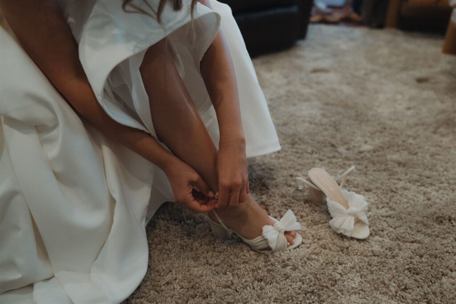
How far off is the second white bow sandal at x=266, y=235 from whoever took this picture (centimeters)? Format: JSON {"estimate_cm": 124.3}
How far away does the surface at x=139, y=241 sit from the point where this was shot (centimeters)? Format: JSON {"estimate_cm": 122.4}
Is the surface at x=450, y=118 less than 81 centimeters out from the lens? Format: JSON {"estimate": false}
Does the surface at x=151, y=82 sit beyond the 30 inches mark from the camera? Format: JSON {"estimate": true}
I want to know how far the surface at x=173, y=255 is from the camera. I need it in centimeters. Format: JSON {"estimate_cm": 127.8}
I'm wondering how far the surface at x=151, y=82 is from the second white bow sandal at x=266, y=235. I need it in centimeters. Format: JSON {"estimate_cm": 46.4}
